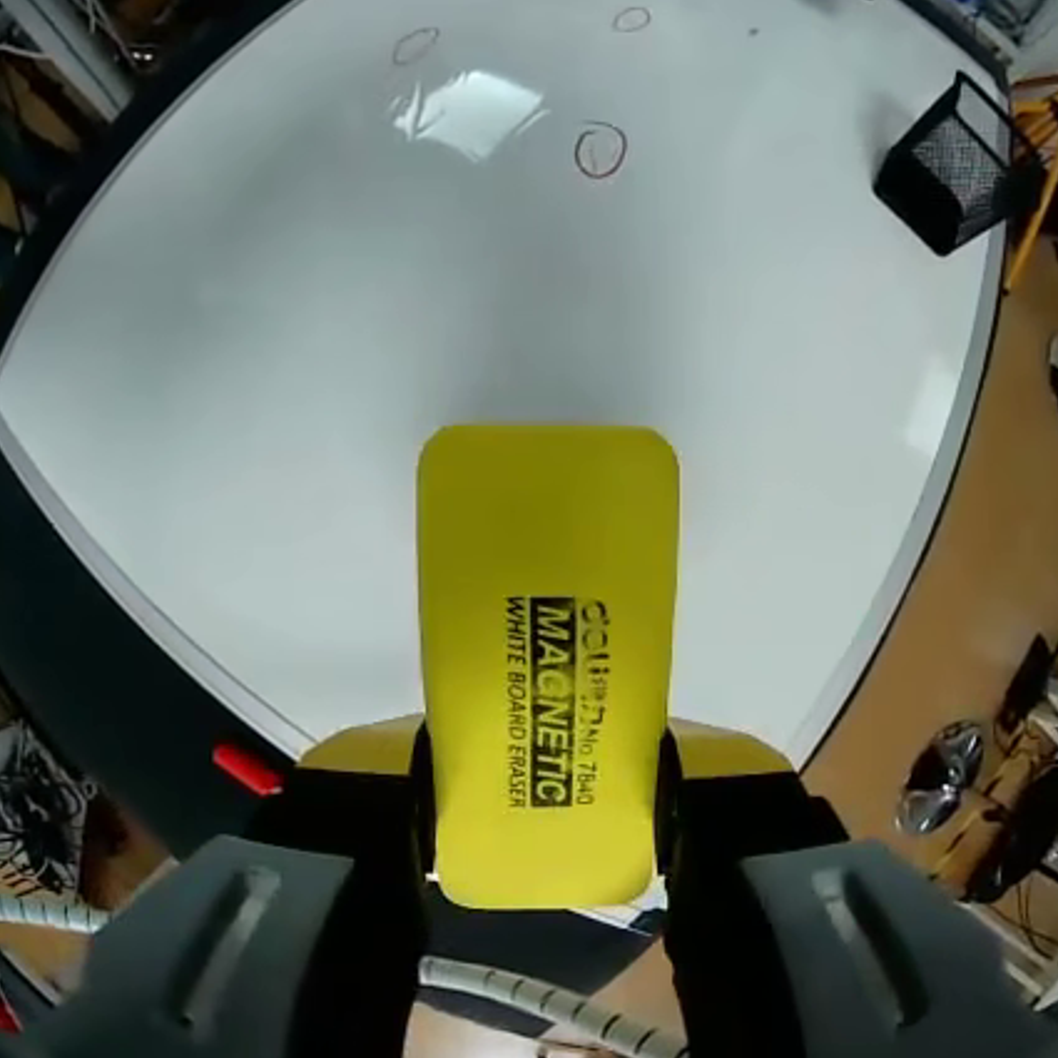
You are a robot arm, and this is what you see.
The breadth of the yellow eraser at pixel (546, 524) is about 45 millimetres.
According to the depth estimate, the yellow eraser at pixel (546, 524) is 92 millimetres from the camera.
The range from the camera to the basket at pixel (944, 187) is 245 millimetres.
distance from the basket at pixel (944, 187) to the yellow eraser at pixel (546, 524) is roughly 398 millimetres
